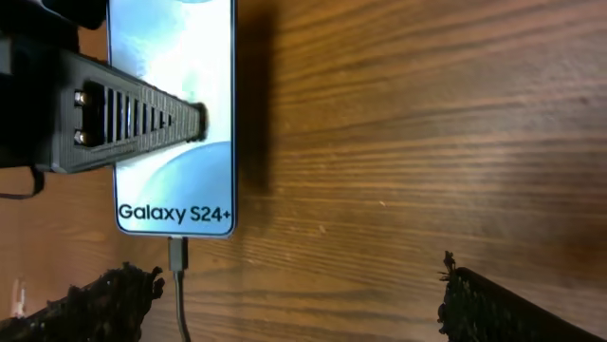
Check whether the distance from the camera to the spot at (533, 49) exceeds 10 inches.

No.

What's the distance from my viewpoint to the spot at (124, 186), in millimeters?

Approximately 180 millimeters.

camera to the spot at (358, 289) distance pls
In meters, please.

Approximately 0.176 meters.

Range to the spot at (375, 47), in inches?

Approximately 6.6 inches.

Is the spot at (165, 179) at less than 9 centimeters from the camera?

No.

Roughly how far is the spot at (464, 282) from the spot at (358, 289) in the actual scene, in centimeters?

Approximately 9.8 centimeters.

